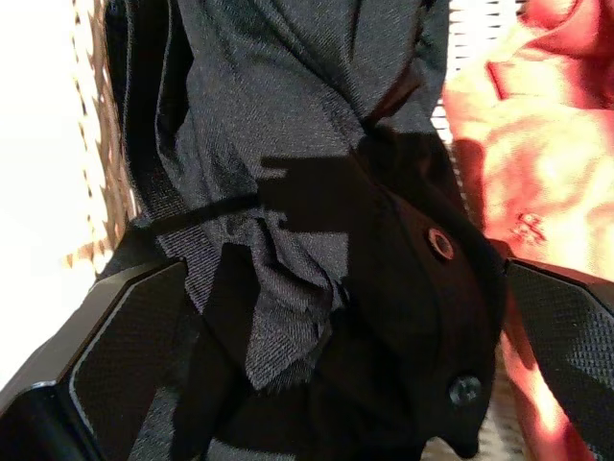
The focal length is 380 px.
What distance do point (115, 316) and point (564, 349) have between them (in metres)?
0.10

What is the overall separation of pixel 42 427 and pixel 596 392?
102mm

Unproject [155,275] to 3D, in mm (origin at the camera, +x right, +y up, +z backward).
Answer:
(-36, -10, -89)

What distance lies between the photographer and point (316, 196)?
0.364 ft

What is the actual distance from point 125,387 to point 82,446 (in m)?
0.01

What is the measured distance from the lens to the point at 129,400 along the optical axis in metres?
0.08

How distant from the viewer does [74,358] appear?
6.2cm

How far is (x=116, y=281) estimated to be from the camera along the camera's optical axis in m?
0.08

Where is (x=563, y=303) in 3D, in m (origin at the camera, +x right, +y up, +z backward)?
(0.056, -0.015, -0.081)

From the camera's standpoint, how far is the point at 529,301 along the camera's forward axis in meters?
0.09

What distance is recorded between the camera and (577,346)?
0.08m

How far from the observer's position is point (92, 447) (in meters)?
0.07

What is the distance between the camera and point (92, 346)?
65mm
